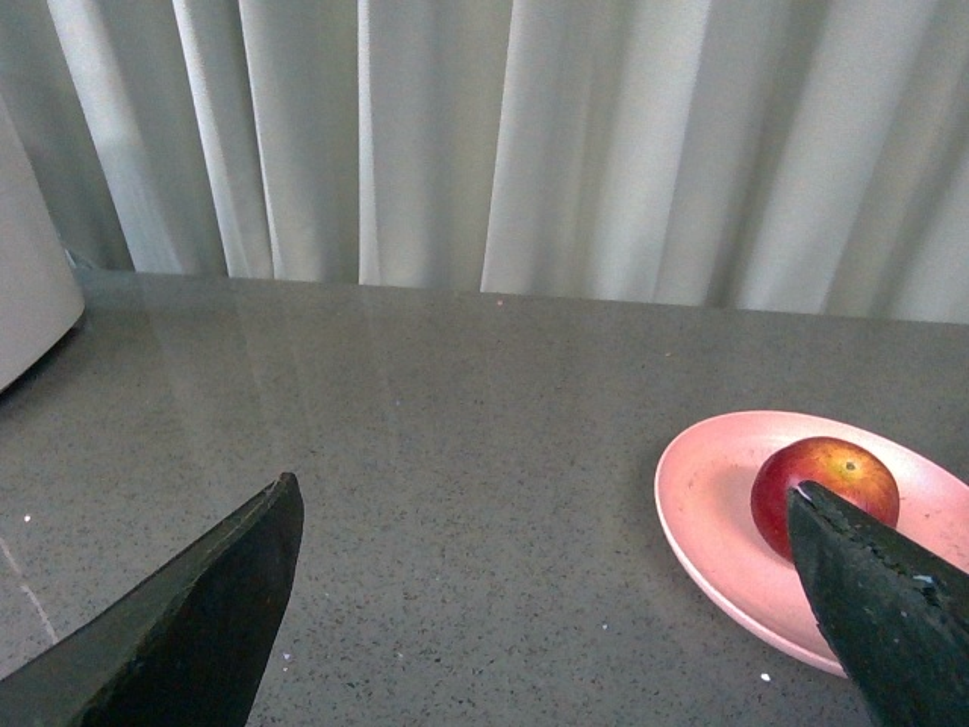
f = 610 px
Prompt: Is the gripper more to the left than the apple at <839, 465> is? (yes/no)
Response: yes

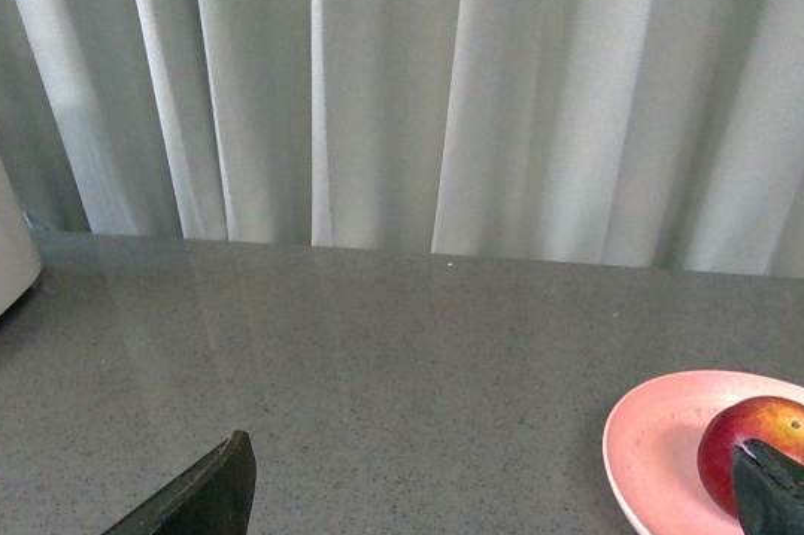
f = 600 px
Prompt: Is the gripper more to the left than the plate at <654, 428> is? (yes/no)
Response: yes

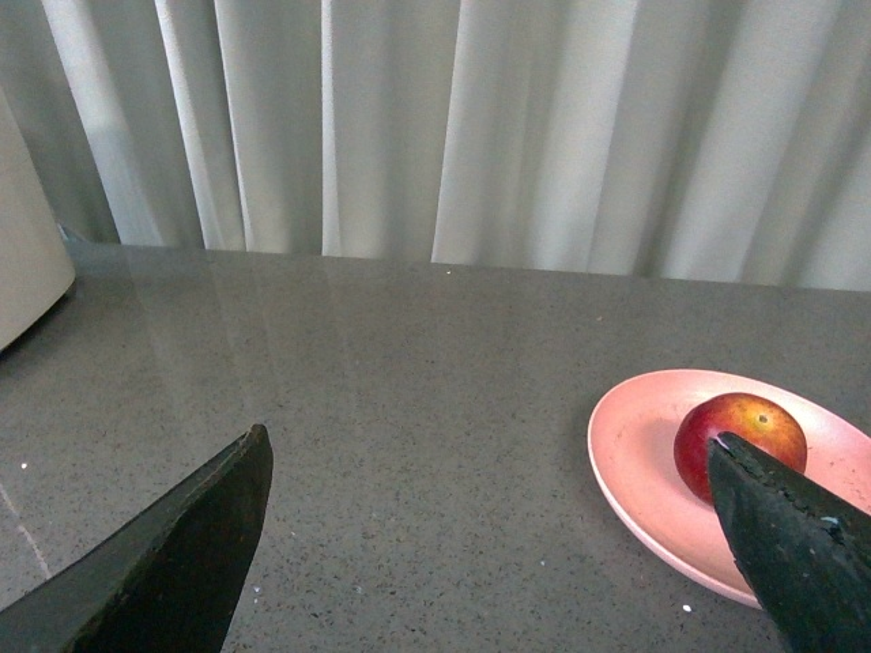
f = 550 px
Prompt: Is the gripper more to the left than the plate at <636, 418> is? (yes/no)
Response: yes

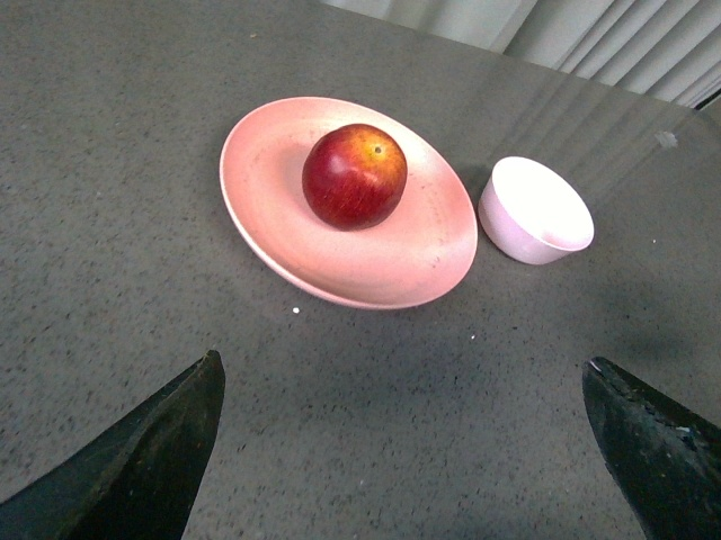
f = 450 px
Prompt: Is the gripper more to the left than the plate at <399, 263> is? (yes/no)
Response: yes

